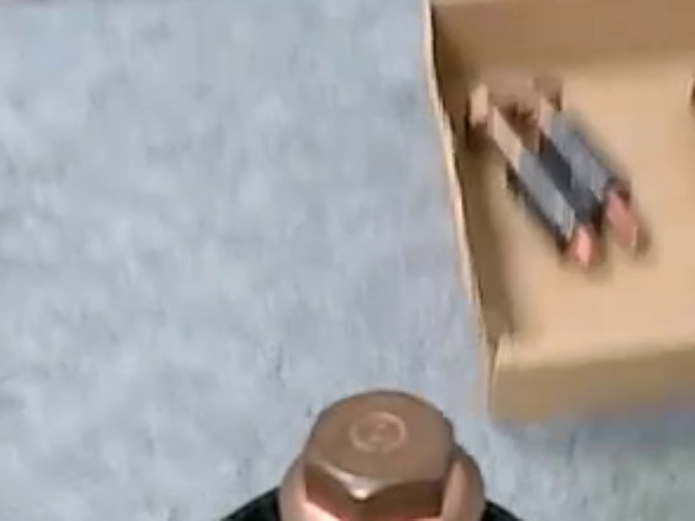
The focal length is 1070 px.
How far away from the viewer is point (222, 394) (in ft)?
1.18

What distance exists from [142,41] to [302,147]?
3.94 inches

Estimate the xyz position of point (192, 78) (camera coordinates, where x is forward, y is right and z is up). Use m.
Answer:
(0.458, -0.064, 0.075)

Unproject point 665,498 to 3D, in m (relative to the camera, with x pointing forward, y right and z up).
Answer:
(0.316, 0.097, -0.072)

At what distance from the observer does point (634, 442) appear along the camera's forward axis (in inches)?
12.94

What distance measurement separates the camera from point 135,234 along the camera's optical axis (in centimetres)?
40.9

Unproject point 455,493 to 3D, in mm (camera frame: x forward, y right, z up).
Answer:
(114, 12, -25)

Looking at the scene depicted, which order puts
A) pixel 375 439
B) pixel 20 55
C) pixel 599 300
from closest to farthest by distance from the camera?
pixel 375 439 → pixel 599 300 → pixel 20 55

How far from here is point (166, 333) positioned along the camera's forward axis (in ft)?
1.25

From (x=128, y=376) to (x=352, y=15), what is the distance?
0.629 ft

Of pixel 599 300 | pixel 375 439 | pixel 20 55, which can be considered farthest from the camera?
pixel 20 55

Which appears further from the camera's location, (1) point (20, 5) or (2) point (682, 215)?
(1) point (20, 5)

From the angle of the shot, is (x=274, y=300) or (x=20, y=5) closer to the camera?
(x=274, y=300)

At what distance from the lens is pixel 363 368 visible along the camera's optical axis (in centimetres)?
36.0

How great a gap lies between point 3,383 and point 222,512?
0.10 metres

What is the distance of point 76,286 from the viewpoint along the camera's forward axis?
398 mm

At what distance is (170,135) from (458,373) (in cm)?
16.3

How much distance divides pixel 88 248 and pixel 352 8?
0.519 feet

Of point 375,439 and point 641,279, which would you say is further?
point 641,279

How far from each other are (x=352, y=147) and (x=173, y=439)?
138 millimetres

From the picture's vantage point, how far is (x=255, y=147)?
1.409 feet

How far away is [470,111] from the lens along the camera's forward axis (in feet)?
1.36

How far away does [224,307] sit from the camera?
383 millimetres
